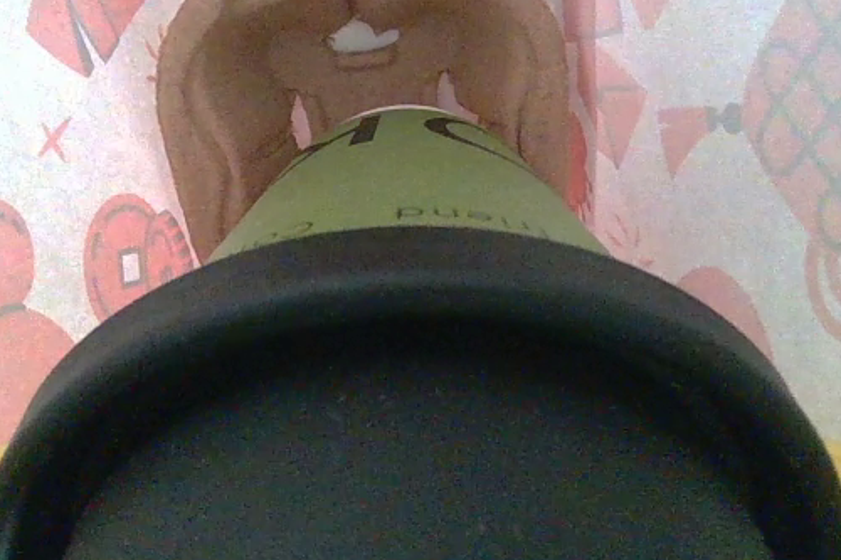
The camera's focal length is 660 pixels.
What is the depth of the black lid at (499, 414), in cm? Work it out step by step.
Actual size ≈ 7.3 cm
Edges: (27, 414), (801, 414)
Size in the image = 801 - 27 = 774 px
Depth = focal length · actual size / size in the image = 660 · 7.3 / 774 = 6.2 cm
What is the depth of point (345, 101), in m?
0.168
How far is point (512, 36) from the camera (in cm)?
15.7
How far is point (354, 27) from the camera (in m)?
0.162
